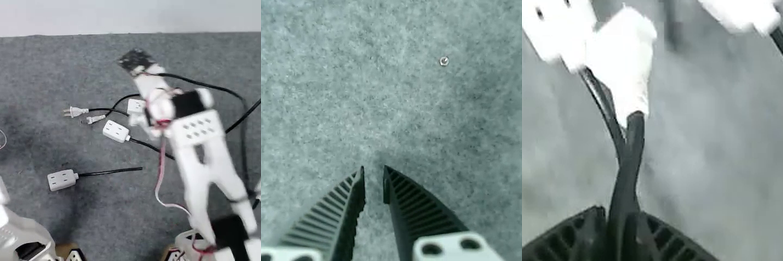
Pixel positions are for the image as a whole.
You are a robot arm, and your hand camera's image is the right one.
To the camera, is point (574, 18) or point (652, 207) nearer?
point (574, 18)

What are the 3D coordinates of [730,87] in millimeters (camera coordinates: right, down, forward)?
(36, -20, 254)

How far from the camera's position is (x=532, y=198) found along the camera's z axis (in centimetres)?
24.5

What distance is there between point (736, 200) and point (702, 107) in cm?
4.7

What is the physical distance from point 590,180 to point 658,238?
132 millimetres

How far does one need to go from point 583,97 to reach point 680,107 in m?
0.04

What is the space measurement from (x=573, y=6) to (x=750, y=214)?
0.12 metres

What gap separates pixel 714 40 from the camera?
0.825 feet

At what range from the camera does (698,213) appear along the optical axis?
10.06 inches

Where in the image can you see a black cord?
(620, 162)

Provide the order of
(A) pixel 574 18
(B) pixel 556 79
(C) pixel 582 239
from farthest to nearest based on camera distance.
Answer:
(B) pixel 556 79 → (A) pixel 574 18 → (C) pixel 582 239

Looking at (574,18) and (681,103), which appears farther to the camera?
(681,103)

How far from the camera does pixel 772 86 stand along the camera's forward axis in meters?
0.26

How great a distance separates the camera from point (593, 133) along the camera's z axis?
0.25 m

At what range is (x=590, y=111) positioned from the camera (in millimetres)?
246

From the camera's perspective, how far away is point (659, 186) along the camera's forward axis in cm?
25.2

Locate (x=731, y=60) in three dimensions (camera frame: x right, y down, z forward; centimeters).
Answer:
(3.7, -3.3, 25.3)

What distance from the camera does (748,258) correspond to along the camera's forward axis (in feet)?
0.85

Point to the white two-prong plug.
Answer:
(622, 53)
